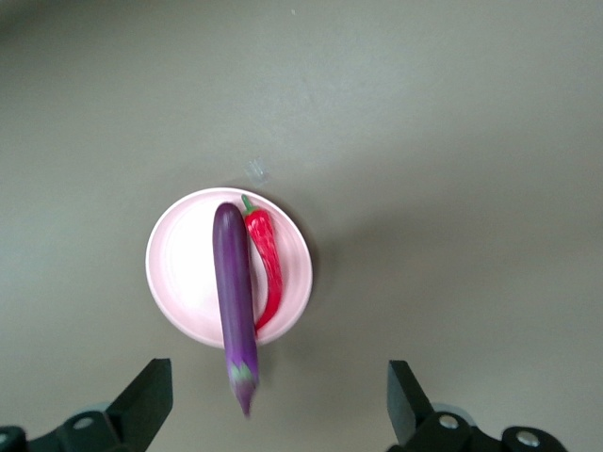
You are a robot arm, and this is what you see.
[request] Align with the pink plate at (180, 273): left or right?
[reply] left
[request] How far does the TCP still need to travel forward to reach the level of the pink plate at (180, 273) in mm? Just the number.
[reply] 280
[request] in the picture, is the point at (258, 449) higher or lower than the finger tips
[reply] lower
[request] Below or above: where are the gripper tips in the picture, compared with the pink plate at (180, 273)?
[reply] below
